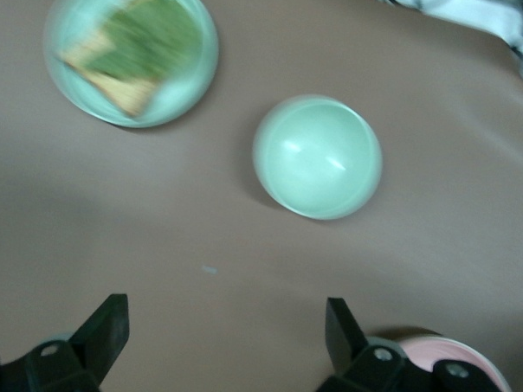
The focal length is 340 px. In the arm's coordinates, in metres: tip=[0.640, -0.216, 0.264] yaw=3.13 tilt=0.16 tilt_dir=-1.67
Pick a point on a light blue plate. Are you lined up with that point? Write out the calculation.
Light blue plate: pixel (81, 7)
Going straight down, the gripper lands at: (238, 252)
Gap right in the picture ≈ -0.197 m
Gap up in the picture ≈ 0.318 m
Picture right, in the arm's axes = (cos(yaw), sin(yaw)) = (cos(3.13), sin(3.13)) = (-1.000, 0.012)
Picture up, in the arm's axes = (-sin(yaw), cos(yaw)) = (-0.012, -1.000)
Move = gap right × picture right + gap up × picture up = -0.197 × (-1.000, 0.012) + 0.318 × (-0.012, -1.000) = (0.193, -0.320) m
Goal = tip + move = (0.640, -0.216) + (0.193, -0.320) = (0.833, -0.536) m
Length of the move = √(0.193² + (-0.320)²) = 0.374 m
Lined up (within 0.02 m)? 0.374 ≥ 0.02, so no
